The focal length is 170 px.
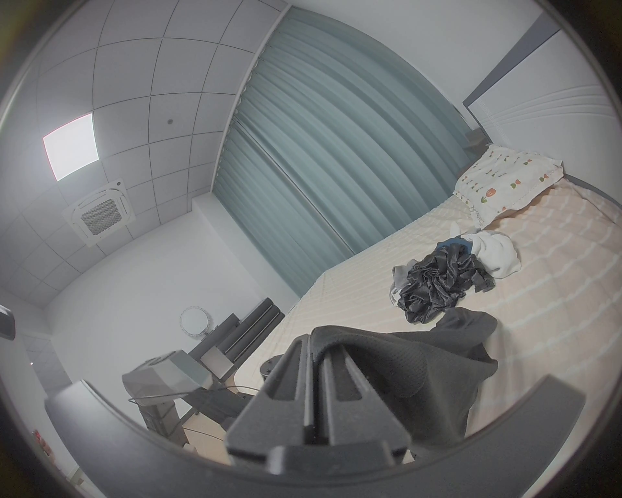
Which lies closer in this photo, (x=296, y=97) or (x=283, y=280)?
(x=296, y=97)

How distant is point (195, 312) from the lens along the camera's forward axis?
7.888 feet

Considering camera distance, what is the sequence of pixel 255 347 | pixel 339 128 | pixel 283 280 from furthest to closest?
1. pixel 283 280
2. pixel 255 347
3. pixel 339 128

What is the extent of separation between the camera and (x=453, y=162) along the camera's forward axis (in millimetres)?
1029

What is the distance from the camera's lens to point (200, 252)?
286.1 cm

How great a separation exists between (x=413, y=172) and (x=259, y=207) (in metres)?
2.13

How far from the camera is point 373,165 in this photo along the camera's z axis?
1.42 metres

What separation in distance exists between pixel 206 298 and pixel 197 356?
3.377 ft

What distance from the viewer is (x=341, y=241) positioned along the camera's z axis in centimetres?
204.2

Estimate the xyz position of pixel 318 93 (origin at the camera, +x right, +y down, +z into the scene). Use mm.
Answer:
(82, -1525, 1281)

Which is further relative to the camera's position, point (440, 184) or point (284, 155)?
point (284, 155)

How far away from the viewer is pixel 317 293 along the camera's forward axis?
1482 millimetres

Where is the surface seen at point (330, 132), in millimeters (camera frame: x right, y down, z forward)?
(198, -1155, 1453)

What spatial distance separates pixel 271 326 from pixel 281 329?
1.56m

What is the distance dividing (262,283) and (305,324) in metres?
2.04

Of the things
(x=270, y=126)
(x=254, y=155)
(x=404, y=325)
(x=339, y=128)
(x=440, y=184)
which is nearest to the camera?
(x=404, y=325)

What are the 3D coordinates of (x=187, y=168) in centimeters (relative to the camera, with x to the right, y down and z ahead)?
(-194.7, -127.7, 213.9)

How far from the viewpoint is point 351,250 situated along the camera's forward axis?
6.661ft

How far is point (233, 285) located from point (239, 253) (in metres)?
0.63

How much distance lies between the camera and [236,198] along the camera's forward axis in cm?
276.0

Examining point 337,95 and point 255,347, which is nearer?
point 337,95

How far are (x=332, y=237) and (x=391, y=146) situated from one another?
1.21m

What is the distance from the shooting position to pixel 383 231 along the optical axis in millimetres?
1695
